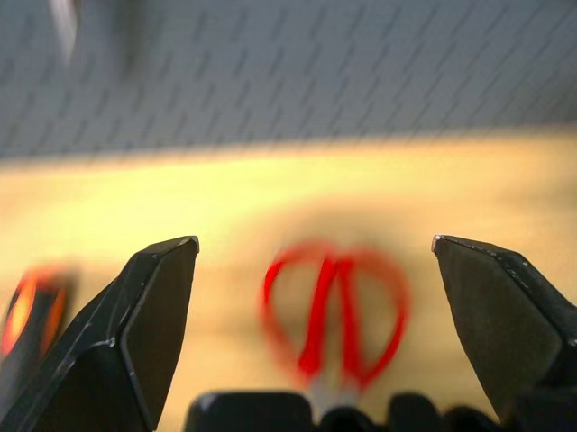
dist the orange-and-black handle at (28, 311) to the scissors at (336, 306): 172 millimetres.
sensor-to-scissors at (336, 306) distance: 219 millimetres.
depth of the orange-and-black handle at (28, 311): 191 millimetres.
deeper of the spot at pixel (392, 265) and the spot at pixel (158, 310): The spot at pixel (392, 265).
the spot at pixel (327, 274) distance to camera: 231 millimetres.
